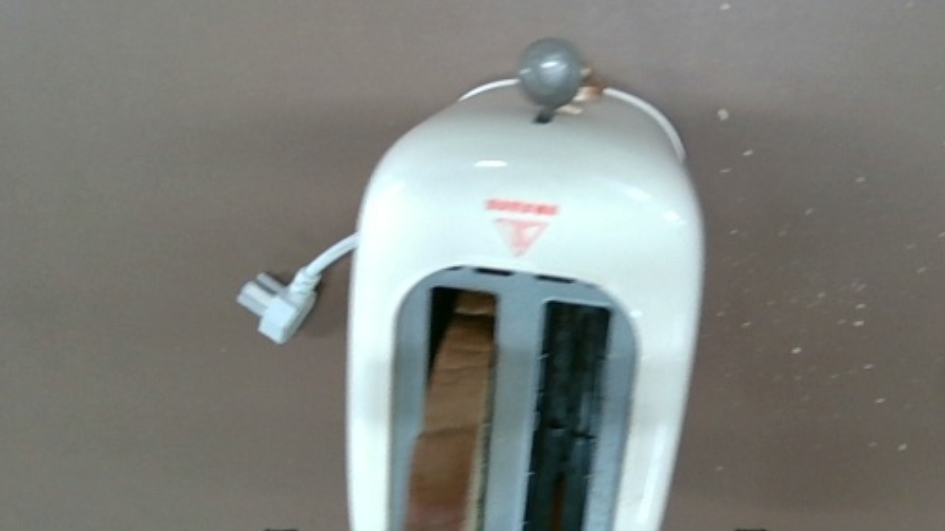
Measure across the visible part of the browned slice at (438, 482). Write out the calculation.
True size ≈ 2.1 cm
Edges: (411, 480), (480, 487)
Size in pixels = √((480 − 411)² + (487 − 480)²) = 69 px
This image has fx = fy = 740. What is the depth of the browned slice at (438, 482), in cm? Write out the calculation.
Depth = focal length × true size ÷ size in pixels = 740 × 2.1 ÷ 69 = 22.5 cm
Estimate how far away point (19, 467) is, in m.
0.493
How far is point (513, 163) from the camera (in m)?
0.246
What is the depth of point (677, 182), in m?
0.255
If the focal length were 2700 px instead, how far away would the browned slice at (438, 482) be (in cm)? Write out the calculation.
Depth = focal length × true size ÷ size in pixels = 2700 × 2.1 ÷ 69 = 82.2 cm
